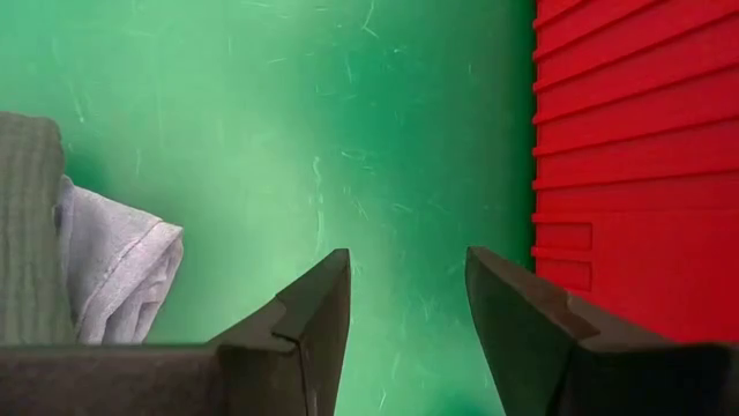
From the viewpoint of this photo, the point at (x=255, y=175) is 26.5 cm away.
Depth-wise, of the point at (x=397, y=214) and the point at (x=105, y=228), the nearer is the point at (x=105, y=228).
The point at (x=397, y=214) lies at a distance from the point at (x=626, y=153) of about 17.7 cm.
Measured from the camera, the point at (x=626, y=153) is 27.4 cm away.
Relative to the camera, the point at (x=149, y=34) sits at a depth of 24.1 cm.
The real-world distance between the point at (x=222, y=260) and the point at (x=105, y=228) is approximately 7.4 cm.
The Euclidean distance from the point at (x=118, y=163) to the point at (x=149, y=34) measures 8.7 cm.
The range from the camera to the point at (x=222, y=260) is 25.3 cm.
